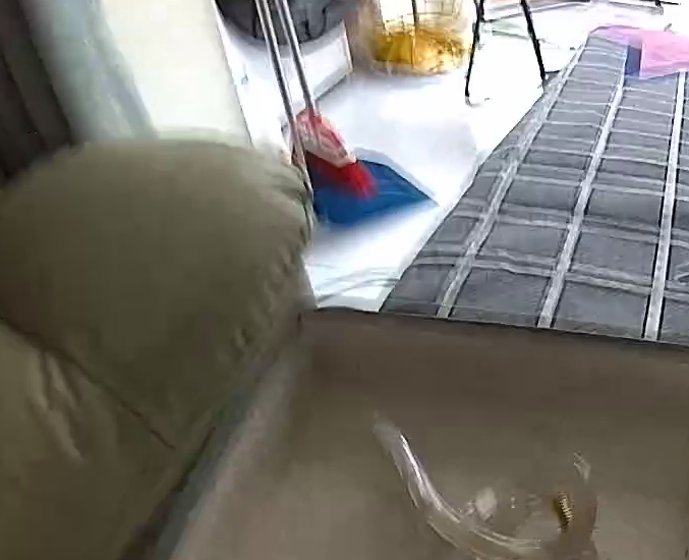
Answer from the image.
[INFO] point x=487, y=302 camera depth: 10.1in
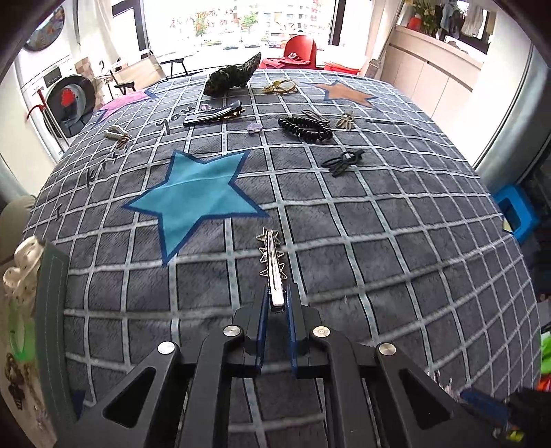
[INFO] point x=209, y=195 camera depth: 6.8in
